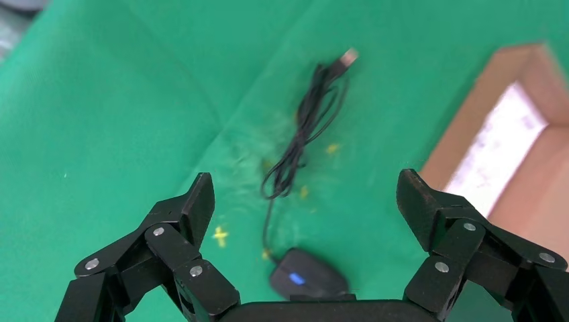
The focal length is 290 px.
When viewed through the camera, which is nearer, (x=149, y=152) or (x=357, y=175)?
(x=149, y=152)

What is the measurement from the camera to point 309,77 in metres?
0.301

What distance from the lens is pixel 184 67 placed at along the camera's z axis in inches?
10.10

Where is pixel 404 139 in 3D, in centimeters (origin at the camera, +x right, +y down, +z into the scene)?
(14.7, -3.1, 36.5)

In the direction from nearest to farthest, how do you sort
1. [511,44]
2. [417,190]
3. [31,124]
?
1. [417,190]
2. [31,124]
3. [511,44]

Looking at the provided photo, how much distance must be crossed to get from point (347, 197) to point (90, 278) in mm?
300

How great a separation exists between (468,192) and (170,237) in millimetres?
449

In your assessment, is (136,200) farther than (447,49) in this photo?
No

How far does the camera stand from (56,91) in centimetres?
22.7

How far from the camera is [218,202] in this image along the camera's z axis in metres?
0.293

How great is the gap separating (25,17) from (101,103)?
3.06 inches

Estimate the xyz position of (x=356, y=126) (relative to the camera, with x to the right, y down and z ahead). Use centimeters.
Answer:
(8.0, -4.3, 33.5)

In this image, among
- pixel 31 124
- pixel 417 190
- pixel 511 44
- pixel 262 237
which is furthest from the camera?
pixel 511 44

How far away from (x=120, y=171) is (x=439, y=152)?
1.207ft

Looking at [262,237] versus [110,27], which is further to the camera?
[262,237]

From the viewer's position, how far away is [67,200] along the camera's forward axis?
9.63 inches

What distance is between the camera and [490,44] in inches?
15.25

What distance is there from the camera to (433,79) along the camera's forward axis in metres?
0.363

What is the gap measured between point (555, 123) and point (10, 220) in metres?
0.676

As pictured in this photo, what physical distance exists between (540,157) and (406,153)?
0.236 metres

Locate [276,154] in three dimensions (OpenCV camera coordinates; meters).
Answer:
(-0.011, -0.010, 0.305)

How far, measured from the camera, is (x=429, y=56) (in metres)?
0.354

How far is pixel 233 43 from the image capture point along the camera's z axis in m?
0.267
